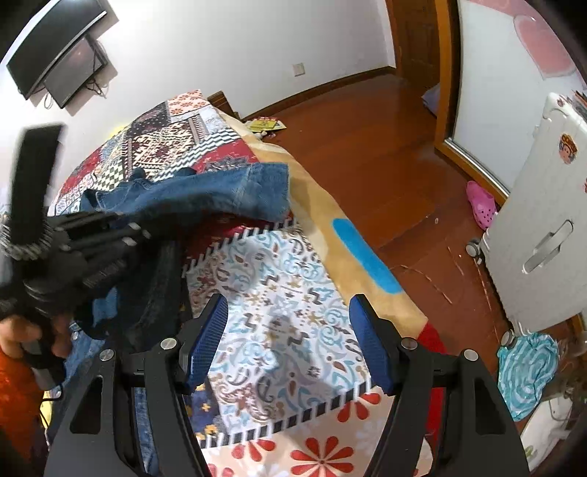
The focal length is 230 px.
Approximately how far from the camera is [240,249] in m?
0.20

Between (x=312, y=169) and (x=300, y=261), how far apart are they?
90.3cm

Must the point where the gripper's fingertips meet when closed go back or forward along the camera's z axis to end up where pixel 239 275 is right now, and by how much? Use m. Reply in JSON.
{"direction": "forward", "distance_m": 0.057}

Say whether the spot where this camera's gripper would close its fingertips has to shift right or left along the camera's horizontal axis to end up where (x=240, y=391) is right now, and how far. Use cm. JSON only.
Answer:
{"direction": "left", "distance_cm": 3.3}

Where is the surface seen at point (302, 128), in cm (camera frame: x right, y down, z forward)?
(9.8, -67.6, 122.0)

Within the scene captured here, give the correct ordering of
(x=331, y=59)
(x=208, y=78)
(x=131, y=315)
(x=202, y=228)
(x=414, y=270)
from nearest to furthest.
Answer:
(x=131, y=315), (x=202, y=228), (x=414, y=270), (x=208, y=78), (x=331, y=59)

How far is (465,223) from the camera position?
653mm

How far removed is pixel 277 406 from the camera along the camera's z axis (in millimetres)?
122

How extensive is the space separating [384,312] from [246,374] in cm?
12.6

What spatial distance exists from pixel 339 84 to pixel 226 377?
1865 millimetres

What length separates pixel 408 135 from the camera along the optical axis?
959 mm

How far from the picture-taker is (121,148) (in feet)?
1.48

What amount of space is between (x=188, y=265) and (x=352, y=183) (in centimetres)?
83.6

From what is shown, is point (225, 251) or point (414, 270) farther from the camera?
point (414, 270)

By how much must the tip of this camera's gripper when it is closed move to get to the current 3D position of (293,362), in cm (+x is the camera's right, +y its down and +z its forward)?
(0.4, 4.5, 1.0)

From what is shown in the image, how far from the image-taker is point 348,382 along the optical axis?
127 millimetres

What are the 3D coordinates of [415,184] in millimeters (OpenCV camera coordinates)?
(535, -240, 806)

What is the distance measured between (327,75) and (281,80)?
371mm

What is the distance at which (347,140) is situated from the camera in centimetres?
105.4

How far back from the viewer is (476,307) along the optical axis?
1.691ft

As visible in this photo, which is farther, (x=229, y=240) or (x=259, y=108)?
(x=259, y=108)

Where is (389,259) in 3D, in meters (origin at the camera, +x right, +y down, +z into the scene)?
(0.346, 0.055, 0.701)

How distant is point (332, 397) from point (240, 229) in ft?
0.54

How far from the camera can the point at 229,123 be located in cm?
43.6

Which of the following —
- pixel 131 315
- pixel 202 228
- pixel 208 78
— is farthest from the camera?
pixel 208 78

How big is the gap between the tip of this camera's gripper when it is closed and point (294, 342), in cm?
3.9

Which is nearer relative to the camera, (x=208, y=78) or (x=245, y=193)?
(x=245, y=193)
